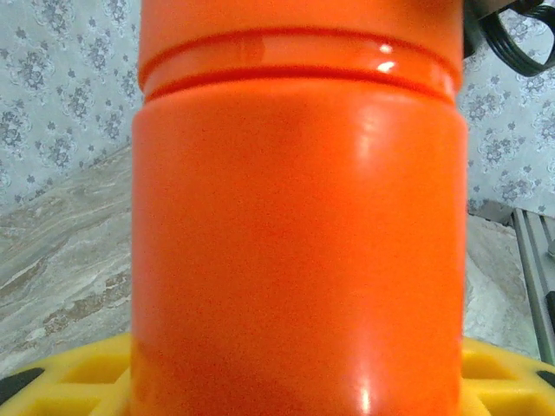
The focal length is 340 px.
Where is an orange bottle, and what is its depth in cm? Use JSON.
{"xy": [299, 155], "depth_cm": 4.3}
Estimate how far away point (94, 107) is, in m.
0.581
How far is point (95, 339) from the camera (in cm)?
35.0
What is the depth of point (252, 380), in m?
0.046
